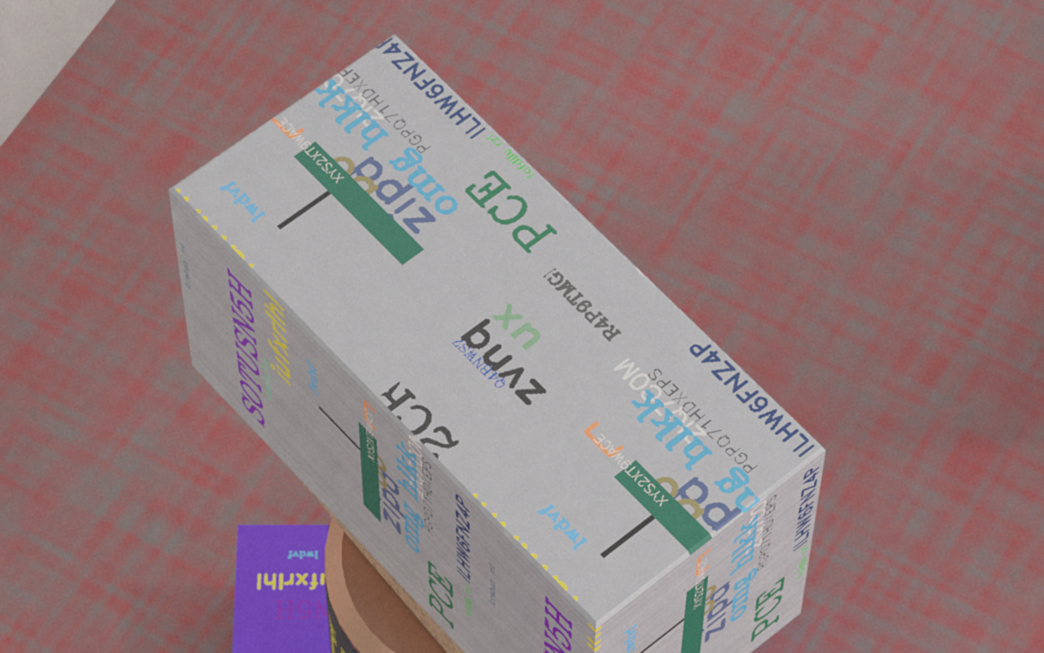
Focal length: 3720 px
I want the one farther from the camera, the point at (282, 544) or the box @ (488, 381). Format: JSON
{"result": "point at (282, 544)"}
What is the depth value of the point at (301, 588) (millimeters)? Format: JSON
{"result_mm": 1049}
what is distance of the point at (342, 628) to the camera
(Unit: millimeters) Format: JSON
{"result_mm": 840}
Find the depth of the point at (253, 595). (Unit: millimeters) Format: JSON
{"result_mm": 1048}
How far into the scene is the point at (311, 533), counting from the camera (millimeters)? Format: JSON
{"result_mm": 1059}
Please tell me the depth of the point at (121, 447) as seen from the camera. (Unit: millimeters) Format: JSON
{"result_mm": 1110}
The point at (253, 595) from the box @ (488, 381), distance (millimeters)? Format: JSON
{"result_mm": 307}
